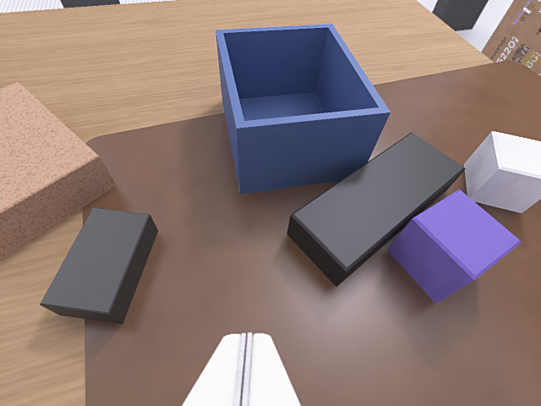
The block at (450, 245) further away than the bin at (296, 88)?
no
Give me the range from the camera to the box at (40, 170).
Estimated at 18.5 cm.
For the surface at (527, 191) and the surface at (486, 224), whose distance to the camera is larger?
That's the surface at (527, 191).
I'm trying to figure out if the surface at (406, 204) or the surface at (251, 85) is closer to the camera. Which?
The surface at (406, 204), it seems.
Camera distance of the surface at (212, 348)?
Maybe 16.3 cm.
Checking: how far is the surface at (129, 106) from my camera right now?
It's 27.3 cm away.
